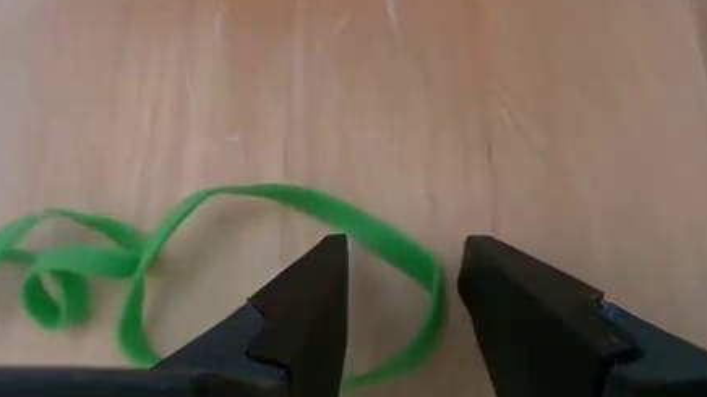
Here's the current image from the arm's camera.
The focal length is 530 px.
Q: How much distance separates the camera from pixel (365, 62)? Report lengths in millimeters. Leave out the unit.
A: 122
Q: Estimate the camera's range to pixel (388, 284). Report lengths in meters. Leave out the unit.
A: 0.110
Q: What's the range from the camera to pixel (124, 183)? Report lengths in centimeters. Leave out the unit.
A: 12.7
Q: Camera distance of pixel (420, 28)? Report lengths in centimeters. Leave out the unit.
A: 12.2
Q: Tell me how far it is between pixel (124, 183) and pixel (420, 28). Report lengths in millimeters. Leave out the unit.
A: 80
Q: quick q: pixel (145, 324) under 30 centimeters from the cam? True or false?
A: True.
